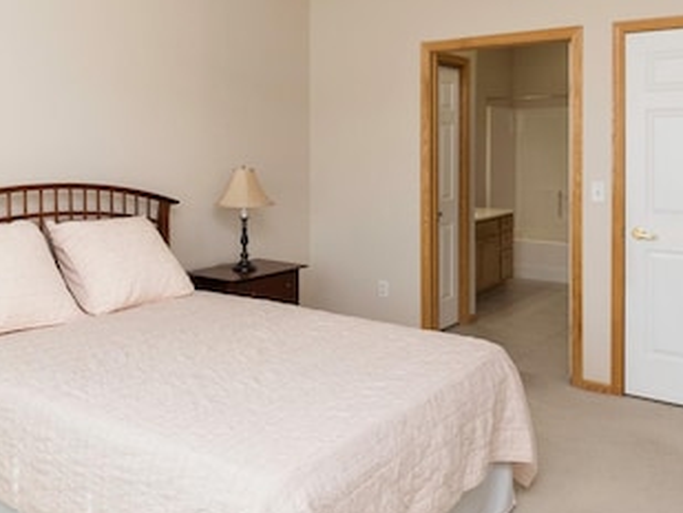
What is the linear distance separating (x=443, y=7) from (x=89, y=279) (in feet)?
9.69

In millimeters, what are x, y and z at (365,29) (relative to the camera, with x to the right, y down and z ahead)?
(146, -1509, 5615)

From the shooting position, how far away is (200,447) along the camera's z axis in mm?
1980

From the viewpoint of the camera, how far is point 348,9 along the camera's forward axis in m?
5.68

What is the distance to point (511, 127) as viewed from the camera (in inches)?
371

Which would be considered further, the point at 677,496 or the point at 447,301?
the point at 447,301

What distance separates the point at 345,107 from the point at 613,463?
3.06 meters

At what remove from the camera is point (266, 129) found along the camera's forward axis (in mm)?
5414

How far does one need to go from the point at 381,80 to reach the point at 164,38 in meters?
1.61

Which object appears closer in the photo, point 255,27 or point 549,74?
point 255,27

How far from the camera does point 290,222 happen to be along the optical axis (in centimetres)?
574

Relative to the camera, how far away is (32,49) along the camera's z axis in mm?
3813

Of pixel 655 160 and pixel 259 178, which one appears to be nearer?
pixel 655 160

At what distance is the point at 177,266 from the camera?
13.3 ft

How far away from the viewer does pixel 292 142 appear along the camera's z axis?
5705 millimetres

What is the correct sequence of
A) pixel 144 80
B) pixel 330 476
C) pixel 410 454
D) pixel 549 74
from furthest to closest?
pixel 549 74 → pixel 144 80 → pixel 410 454 → pixel 330 476

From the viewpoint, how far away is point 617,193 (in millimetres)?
4692

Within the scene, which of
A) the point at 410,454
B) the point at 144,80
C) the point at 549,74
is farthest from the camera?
the point at 549,74

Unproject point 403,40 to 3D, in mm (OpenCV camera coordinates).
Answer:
(386, -1392, 5467)

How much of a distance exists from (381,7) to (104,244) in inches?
108

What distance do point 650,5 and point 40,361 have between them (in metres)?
3.65

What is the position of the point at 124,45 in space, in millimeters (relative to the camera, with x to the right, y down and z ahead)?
(-1155, -1115, 4307)

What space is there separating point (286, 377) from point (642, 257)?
274cm
